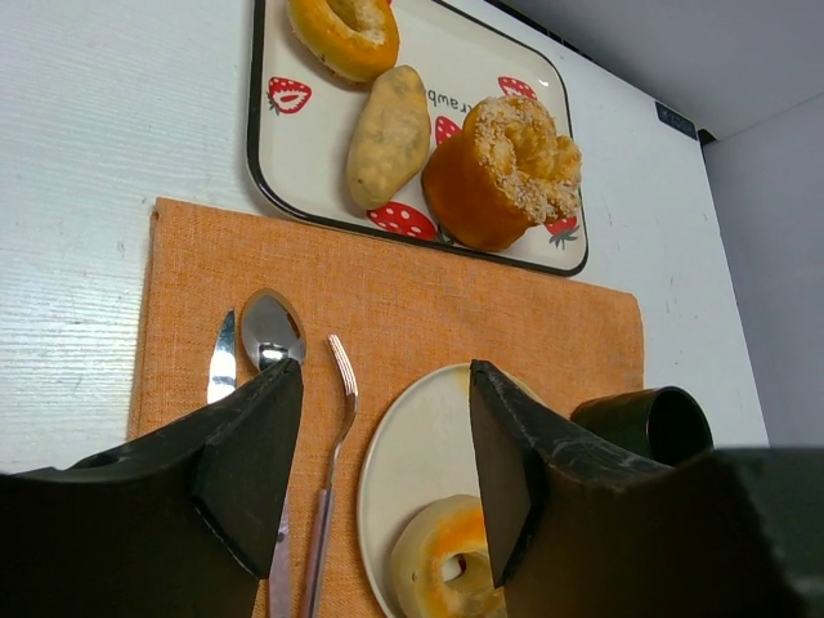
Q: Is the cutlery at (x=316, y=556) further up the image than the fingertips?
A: No.
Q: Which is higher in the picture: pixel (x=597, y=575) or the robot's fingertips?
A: The robot's fingertips.
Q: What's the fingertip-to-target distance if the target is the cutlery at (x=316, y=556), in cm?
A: 20.8 cm.
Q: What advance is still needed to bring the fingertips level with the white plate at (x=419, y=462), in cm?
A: 6.4 cm.
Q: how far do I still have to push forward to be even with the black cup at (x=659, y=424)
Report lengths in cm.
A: 12.3 cm.
